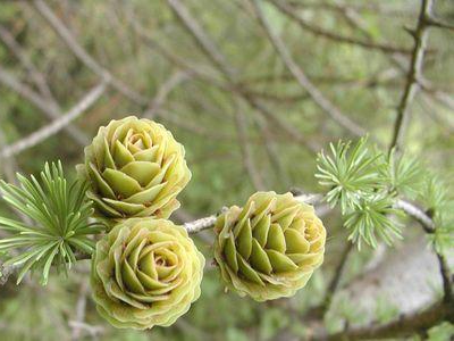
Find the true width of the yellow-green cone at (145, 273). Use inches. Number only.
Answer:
0.9
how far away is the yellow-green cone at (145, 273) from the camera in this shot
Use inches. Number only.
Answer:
6.4
